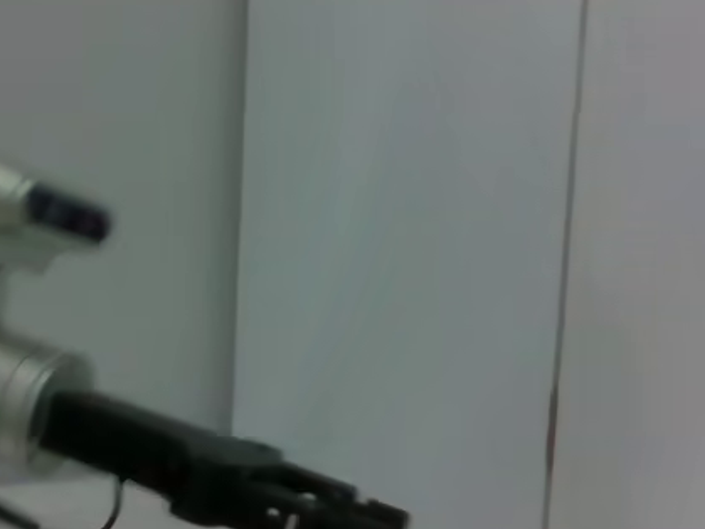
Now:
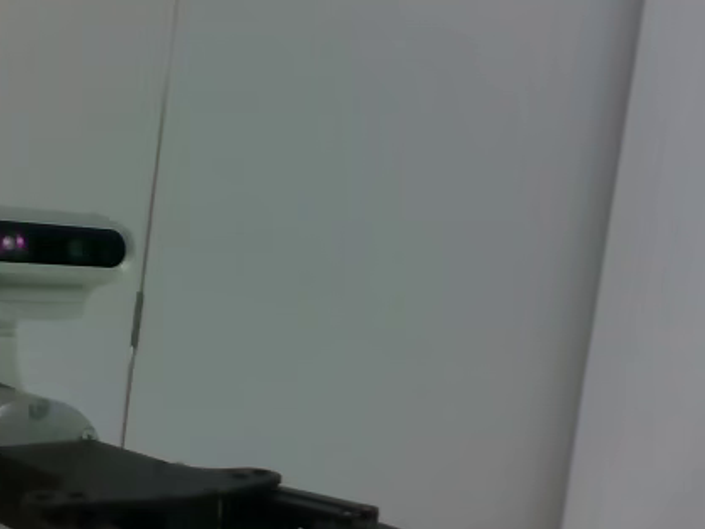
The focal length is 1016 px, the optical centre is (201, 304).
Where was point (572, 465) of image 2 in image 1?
[234, 365]
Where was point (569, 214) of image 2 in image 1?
[209, 146]
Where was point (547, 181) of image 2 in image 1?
[188, 117]
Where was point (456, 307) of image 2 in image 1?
[122, 236]
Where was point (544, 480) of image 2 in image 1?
[212, 381]
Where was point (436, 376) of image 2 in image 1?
[111, 300]
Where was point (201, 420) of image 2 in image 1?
out of view
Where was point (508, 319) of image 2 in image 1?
[168, 243]
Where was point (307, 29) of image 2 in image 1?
out of view
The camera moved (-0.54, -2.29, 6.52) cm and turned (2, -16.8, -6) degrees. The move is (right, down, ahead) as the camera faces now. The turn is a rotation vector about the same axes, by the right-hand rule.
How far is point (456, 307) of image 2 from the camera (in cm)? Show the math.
Match in image 1: (122, 236)
Lens distortion: small
With the camera's turn undone = (122, 236) rotated by (-2, 16.8, 6) degrees = (429, 279)
Shift in y = 279 - 307 = -28 px
Pixels from centre = 279 - 304 = -25 px
Depth = (focal length * move down - pixels from centre * move ahead) / shift = (1016 * (-2.29) - (-25) * 6.52) / (-28) = (-2326.64 - (-163)) / (-28) = -2163.64 / (-28) = 77.3 cm
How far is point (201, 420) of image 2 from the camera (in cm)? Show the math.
Match in image 1: out of view, so can't triangulate
Depth by eye ≈ 77.3 cm
